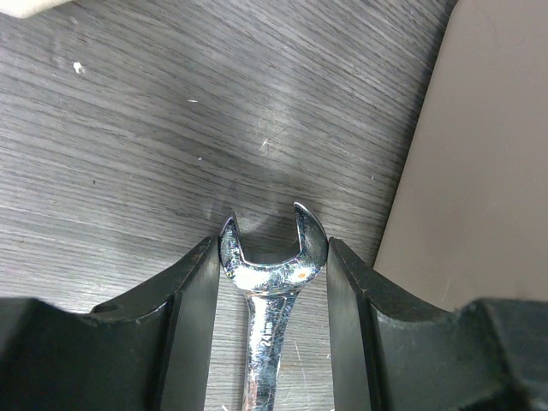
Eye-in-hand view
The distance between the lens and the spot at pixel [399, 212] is 161 millimetres.
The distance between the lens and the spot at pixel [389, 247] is 169 millimetres.
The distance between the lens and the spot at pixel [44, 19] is 96 millimetres.
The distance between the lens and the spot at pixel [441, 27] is 140 millimetres.
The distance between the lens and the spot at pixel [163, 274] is 97 millimetres.
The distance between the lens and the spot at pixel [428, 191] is 141 millimetres.
